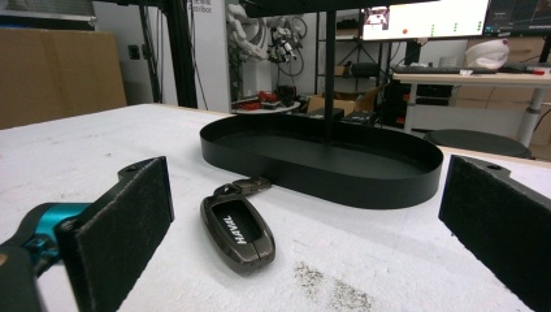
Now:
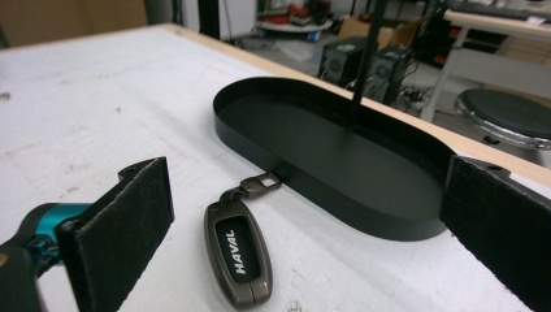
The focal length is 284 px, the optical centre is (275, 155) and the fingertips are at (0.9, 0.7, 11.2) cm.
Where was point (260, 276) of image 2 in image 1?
[262, 236]
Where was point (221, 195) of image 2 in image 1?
[215, 190]
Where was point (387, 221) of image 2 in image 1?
[379, 190]
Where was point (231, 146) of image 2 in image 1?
[220, 165]
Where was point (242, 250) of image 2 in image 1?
[241, 226]
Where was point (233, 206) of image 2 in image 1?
[227, 195]
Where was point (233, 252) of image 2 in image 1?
[232, 230]
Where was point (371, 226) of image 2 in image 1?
[363, 199]
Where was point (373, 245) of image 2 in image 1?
[368, 214]
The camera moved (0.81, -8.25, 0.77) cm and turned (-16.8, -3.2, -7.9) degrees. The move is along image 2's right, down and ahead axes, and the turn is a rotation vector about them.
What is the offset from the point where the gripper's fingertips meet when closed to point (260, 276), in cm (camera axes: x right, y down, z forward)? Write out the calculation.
Match in image 1: (262, 236)
Lens distortion: small
Without the rotation = (262, 236) rotated by (16.8, 3.2, 7.9) degrees = (273, 149)
Parallax in y = 149 - 276 = -127 px
Pixels from centre = 149 - 155 = -6 px
Depth = (focal length * move down - pixels from centre * move ahead) / parallax = (284 * (-8.25) - (-6) * 0.77) / (-127) = (-2343 - (-4.62)) / (-127) = -2338.38 / (-127) = 18.4 cm
Right of the camera = (x - centre x) * depth / focal length = (260 - 275) * 18.4 / 284 = -1.0 cm
Down from the camera = (y - centre y) * depth / focal length = (276 - 155) * 18.4 / 284 = 7.8 cm
From the fingertips = (right, down, depth) - fingertips = (-1.0, 7.8, 18.4) - (0.9, 0.7, 11.2) = (-1.9, 7.1, 7.2) cm
Is that point where the fingertips would close? no
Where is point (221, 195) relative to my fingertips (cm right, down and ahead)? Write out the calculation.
Match in image 1: (215, 190)
Lens distortion: small
Without the rotation = (215, 190) rotated by (16.8, 3.2, 7.9) degrees = (232, 99)
Parallax in y = 99 - 195 = -96 px
Pixels from centre = 99 - 155 = -56 px
Depth = (focal length * move down - pixels from centre * move ahead) / parallax = (284 * (-8.25) - (-56) * 0.77) / (-96) = (-2343 - (-43.12)) / (-96) = -2299.88 / (-96) = 24.0 cm
Right of the camera = (x - centre x) * depth / focal length = (221 - 275) * 24.0 / 284 = -4.6 cm
Down from the camera = (y - centre y) * depth / focal length = (195 - 155) * 24.0 / 284 = 3.4 cm
From the fingertips = (right, down, depth) - fingertips = (-4.6, 3.4, 24.0) - (0.9, 0.7, 11.2) = (-5.5, 2.7, 12.8) cm
Is that point where the fingertips would close? no
